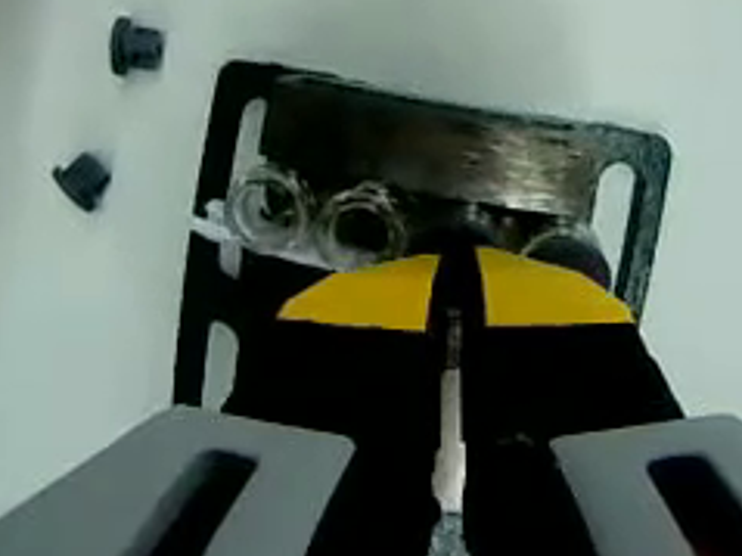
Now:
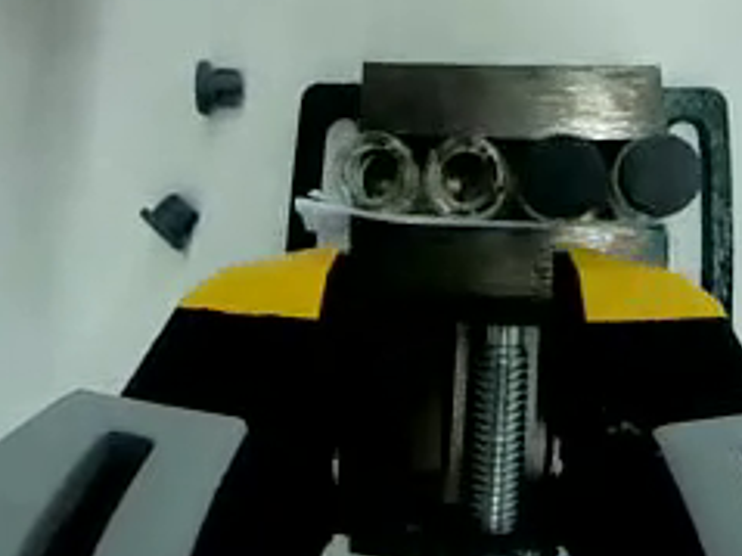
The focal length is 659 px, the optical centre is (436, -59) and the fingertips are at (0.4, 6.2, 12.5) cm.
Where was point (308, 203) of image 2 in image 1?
[203, 223]
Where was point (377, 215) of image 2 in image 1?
[266, 250]
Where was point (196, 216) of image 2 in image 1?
[107, 179]
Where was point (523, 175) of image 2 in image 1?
[422, 232]
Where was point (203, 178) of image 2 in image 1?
[116, 142]
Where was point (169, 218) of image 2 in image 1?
[80, 180]
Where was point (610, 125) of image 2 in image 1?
[529, 195]
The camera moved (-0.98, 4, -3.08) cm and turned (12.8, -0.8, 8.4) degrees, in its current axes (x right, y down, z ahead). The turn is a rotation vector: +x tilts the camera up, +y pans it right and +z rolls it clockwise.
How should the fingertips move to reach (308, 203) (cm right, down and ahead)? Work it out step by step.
In image 1: (203, 223)
Lens distortion: too large to triangulate
Estimated depth ≈ 15.7 cm
Right of the camera ≈ -3.3 cm
Down from the camera ≈ 6.7 cm
Offset = (right, down, depth) − fingertips = (-3.3, 6.7, 15.7) − (0.4, 6.2, 12.5) = (-3.7, 0.5, 3.2) cm
Between the fingers? no
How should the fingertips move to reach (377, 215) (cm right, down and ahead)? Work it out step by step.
In image 1: (266, 250)
Lens distortion: too large to triangulate
Estimated depth ≈ 15.1 cm
Right of the camera ≈ -1.5 cm
Down from the camera ≈ 6.7 cm
Offset = (right, down, depth) − fingertips = (-1.5, 6.7, 15.1) − (0.4, 6.2, 12.5) = (-1.9, 0.5, 2.6) cm
Between the fingers? no
